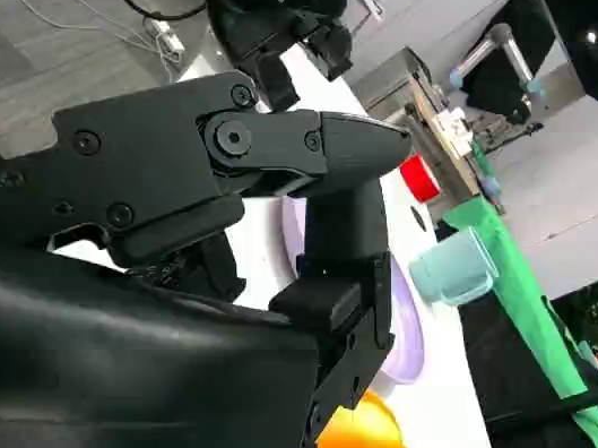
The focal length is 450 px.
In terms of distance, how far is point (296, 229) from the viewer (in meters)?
0.322

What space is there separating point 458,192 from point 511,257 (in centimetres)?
111.7

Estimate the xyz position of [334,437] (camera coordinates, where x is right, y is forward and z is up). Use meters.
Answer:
(0.018, 0.217, -0.108)

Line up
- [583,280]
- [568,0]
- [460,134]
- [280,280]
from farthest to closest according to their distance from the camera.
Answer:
[568,0] → [583,280] → [460,134] → [280,280]

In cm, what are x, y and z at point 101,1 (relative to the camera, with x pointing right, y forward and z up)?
(-68.0, 159.3, 76.7)

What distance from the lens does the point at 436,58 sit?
2895 millimetres

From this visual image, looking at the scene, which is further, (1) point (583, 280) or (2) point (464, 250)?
(1) point (583, 280)

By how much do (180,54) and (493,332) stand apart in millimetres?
1456

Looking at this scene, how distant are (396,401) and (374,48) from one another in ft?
9.386

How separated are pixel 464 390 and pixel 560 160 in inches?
113.43

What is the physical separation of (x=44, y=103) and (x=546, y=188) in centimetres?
273.3

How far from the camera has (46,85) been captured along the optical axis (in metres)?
1.222

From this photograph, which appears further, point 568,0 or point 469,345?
point 568,0

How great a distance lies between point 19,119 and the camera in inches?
43.38

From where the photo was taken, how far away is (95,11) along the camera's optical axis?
1541 millimetres

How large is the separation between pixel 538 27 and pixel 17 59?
106.70 inches

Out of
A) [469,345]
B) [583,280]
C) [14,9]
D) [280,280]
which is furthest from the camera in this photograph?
[583,280]

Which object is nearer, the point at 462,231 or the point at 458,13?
the point at 462,231

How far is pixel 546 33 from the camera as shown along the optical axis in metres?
2.615

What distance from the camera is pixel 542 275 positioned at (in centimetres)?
256.2

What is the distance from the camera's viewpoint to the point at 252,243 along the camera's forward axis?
30.7cm

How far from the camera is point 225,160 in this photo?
0.080 m

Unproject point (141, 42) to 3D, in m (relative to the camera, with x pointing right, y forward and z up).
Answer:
(-0.561, 1.646, 0.651)
